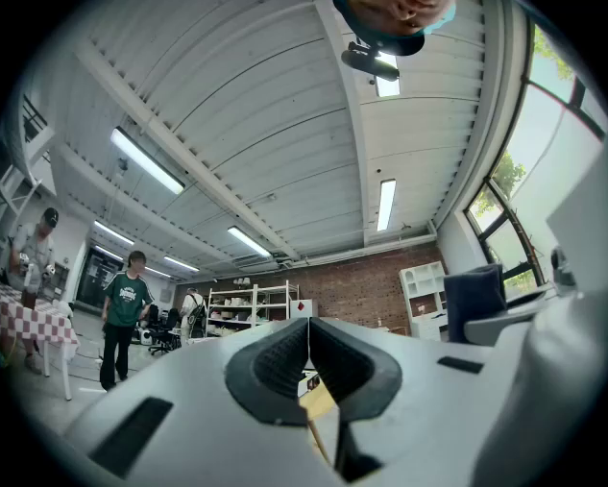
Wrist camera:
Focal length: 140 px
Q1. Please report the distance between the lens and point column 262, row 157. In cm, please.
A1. About 166.3 centimeters from the camera.

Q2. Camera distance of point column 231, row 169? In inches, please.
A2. The camera is 69.6 inches from point column 231, row 169.

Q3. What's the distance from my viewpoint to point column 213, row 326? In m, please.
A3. I'd say 3.780 meters.

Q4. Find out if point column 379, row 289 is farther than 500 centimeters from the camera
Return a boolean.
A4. False

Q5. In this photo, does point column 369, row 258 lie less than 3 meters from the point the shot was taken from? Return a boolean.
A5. False

